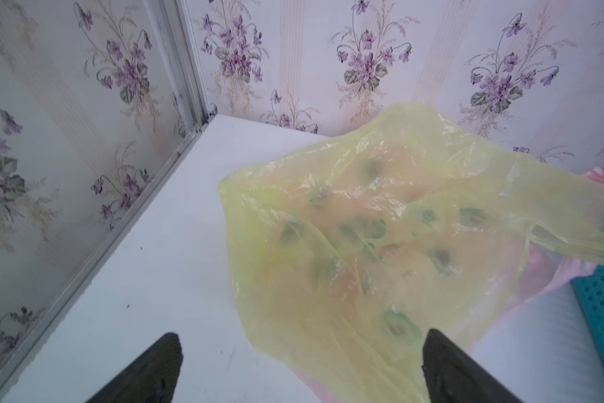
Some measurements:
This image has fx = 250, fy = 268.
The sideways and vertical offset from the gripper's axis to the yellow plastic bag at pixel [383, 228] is 11.2 cm right and 9.2 cm down.
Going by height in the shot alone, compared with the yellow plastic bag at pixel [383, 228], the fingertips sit lower.
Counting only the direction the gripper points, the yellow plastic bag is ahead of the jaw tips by 22.6 cm.
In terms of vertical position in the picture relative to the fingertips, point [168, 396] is further down.
